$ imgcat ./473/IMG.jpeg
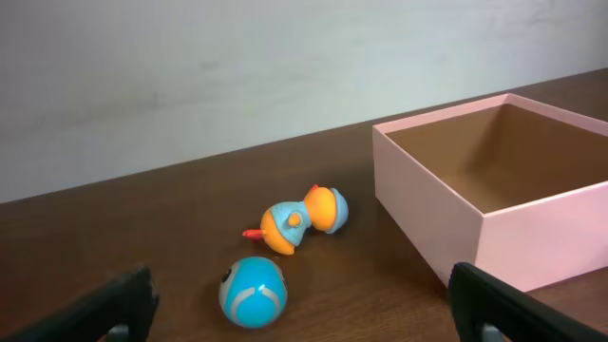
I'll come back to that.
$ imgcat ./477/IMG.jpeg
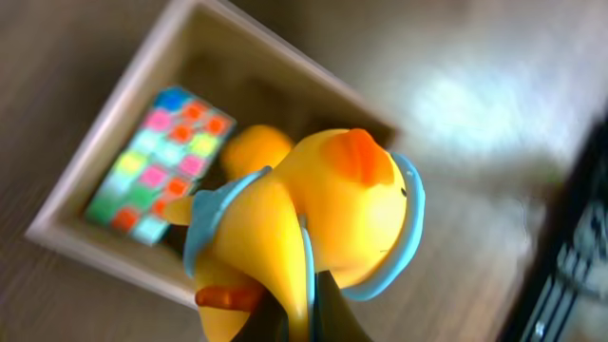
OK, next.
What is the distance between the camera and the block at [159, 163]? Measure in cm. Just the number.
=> 24.3
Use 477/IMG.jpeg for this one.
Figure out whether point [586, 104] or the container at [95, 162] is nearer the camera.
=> container at [95, 162]
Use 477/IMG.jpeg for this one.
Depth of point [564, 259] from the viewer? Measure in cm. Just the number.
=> 39.9
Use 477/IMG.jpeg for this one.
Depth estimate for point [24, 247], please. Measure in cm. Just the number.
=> 27.3
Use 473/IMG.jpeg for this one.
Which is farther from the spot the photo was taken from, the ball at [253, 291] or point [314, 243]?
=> point [314, 243]
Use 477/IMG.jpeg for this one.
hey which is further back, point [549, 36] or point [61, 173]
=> point [549, 36]
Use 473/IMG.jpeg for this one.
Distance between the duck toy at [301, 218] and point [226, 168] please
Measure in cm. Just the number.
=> 28.0
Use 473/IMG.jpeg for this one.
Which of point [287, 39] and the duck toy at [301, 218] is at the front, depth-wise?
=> duck toy at [301, 218]
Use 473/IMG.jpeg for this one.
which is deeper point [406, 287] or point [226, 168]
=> point [226, 168]
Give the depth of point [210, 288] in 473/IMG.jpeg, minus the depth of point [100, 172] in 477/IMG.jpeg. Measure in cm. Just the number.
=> 10.0
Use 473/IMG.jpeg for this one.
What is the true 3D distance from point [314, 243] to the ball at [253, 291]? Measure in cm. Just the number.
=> 12.3
